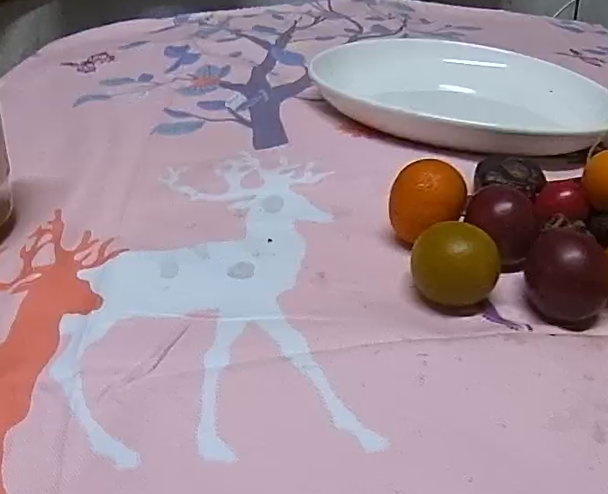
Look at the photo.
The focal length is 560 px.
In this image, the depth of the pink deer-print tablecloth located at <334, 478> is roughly 7 inches.
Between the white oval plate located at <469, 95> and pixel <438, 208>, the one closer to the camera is pixel <438, 208>.
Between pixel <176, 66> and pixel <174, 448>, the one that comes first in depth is pixel <174, 448>.
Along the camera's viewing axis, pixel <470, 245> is 9 inches out.
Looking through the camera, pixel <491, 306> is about 9 inches away.
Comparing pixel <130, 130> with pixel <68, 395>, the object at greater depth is pixel <130, 130>.
